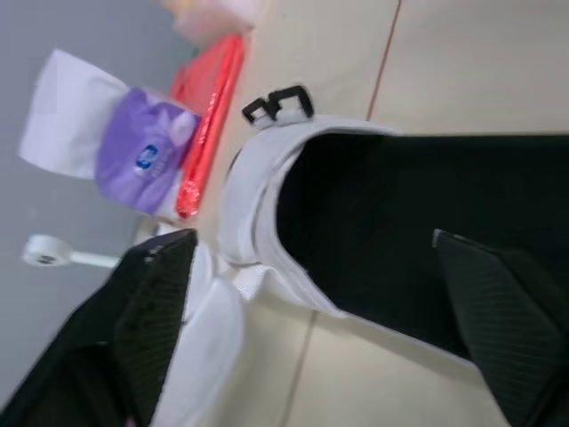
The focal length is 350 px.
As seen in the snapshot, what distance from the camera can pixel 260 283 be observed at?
162 mm

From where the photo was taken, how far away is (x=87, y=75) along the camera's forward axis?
351 millimetres

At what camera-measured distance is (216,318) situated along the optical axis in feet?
0.52

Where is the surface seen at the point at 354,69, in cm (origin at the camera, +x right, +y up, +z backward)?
(4.4, 9.6, -22.6)

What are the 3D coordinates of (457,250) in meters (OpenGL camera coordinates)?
(0.044, -0.009, -0.090)

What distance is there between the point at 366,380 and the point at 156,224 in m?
0.33

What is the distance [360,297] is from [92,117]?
1.140 ft

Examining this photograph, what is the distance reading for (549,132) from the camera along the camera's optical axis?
0.430ft

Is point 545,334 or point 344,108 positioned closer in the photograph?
point 545,334

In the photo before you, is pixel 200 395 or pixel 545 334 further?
pixel 200 395

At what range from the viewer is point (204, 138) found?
361 millimetres

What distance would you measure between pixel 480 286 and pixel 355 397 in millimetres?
107

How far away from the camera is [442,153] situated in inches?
5.47

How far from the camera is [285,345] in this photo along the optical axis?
0.21 meters

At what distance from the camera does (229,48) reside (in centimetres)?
37.0

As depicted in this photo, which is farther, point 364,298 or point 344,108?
point 344,108

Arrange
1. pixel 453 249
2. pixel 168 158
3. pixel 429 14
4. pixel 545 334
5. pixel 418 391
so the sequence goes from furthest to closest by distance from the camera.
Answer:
pixel 168 158, pixel 429 14, pixel 418 391, pixel 453 249, pixel 545 334

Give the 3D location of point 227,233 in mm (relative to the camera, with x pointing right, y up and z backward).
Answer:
(-30, -9, -177)

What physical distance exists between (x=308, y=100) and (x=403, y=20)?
3.82 inches

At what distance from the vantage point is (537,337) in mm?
62

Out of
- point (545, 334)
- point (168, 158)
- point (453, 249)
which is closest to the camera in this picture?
point (545, 334)

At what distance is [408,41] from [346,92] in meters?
0.05
